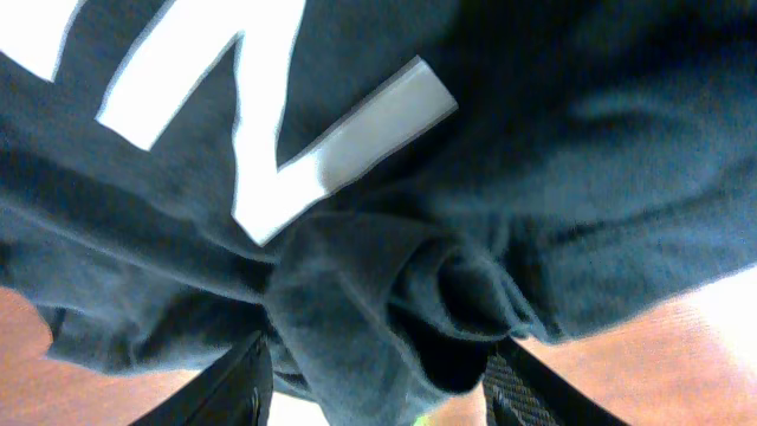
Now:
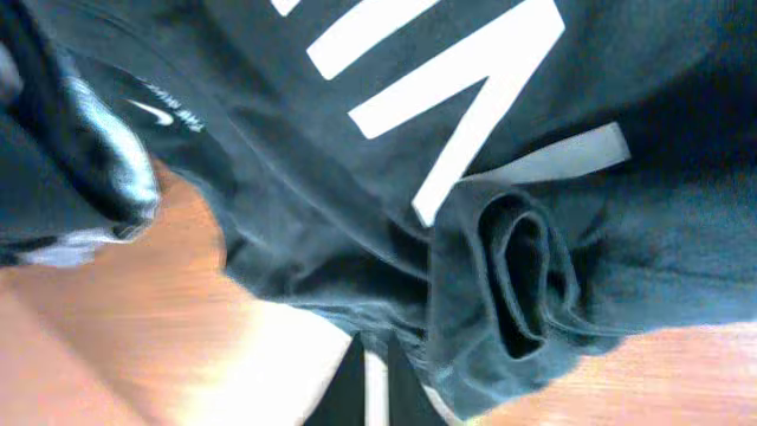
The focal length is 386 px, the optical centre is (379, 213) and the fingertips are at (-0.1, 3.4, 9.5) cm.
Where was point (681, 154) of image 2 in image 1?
[511, 88]
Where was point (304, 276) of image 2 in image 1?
[146, 337]
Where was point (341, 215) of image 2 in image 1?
[149, 256]
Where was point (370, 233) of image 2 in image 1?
[194, 268]
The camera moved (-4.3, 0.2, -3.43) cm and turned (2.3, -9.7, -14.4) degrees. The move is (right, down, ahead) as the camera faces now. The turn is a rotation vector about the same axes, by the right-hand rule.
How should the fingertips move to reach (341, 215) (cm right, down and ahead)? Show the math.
In image 1: (149, 256)
Lens distortion: small
Corrected for the turn = (149, 256) rotated by (-2.3, 9.7, 14.4) degrees = (224, 221)
Shift in x = 224 − 341 = -117 px
Pixels from centre = 224 − 379 = -155 px
Depth = (focal length × move right − pixels from centre × move ahead) ÷ shift = (386 × (-4.3) − (-155) × (-3.43)) ÷ (-117) = (-1659.8 − 531.65) ÷ (-117) = -2191.45 ÷ (-117) = 18.7 cm
Right of the camera = (x − centre x) × depth ÷ focal length = (341 − 379) × 18.7 ÷ 386 = -1.8 cm
Down from the camera = (y − centre y) × depth ÷ focal length = (215 − 213) × 18.7 ÷ 386 = 0.1 cm
From the fingertips = (right, down, depth) − fingertips = (-1.8, 0.1, 18.7) − (-0.1, 3.4, 9.5) = (-1.7, -3.3, 9.2) cm
Is that point where the fingertips would close? no
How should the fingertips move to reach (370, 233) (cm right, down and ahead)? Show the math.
In image 1: (194, 268)
Lens distortion: small
Corrected for the turn = (194, 268) rotated by (-2.3, 9.7, 14.4) degrees = (259, 243)
Shift in x = 259 − 370 = -111 px
Pixels from centre = 259 − 379 = -120 px
Depth = (focal length × move right − pixels from centre × move ahead) ÷ shift = (386 × (-4.3) − (-120) × (-3.43)) ÷ (-111) = (-1659.8 − 411.6) ÷ (-111) = -2071.4 ÷ (-111) = 18.7 cm
Right of the camera = (x − centre x) × depth ÷ focal length = (370 − 379) × 18.7 ÷ 386 = -0.4 cm
Down from the camera = (y − centre y) × depth ÷ focal length = (233 − 213) × 18.7 ÷ 386 = 1.0 cm
From the fingertips = (right, down, depth) − fingertips = (-0.4, 1.0, 18.7) − (-0.1, 3.4, 9.5) = (-0.3, -2.4, 9.2) cm
Is that point where the fingertips would close? no
